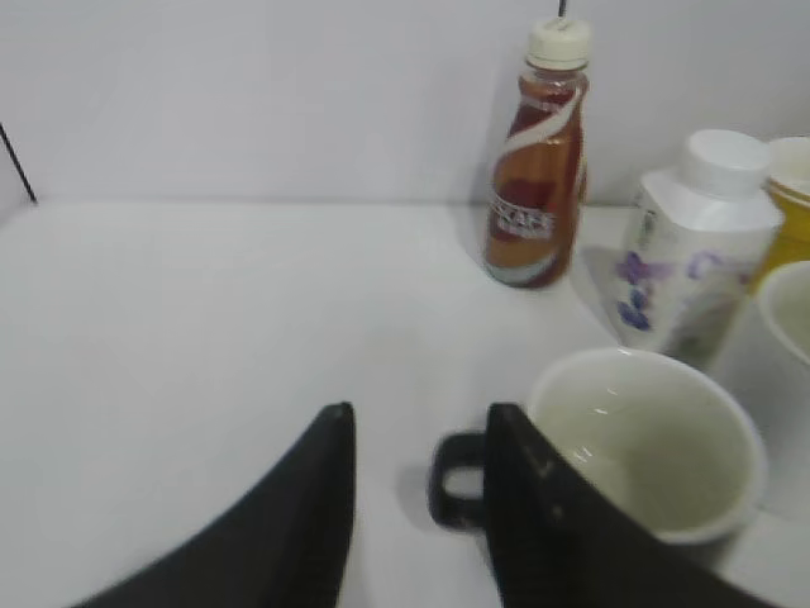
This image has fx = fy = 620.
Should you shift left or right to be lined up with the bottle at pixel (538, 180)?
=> right
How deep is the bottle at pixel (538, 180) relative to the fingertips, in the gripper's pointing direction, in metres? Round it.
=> 0.25m
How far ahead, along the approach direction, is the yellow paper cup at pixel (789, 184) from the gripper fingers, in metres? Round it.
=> 0.27m
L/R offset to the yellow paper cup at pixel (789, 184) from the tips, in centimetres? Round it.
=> 22cm to the right
